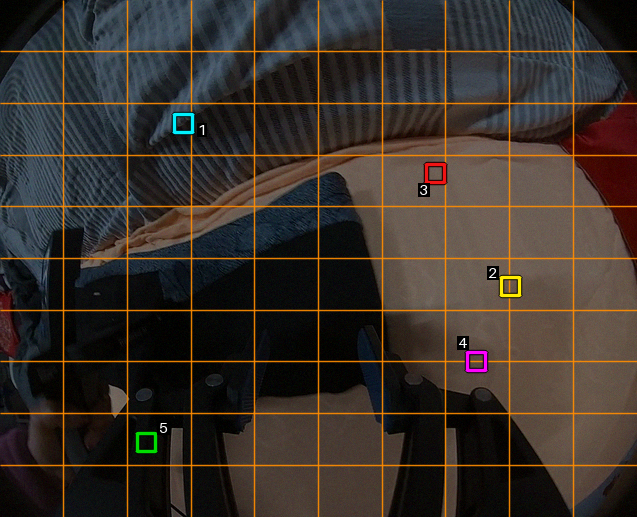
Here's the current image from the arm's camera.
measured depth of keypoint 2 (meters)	0.179
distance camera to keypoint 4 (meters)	0.172
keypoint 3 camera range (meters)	0.232
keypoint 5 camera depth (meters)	0.045
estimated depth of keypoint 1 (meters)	0.179
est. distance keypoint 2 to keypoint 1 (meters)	0.352
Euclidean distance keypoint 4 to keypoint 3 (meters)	0.197
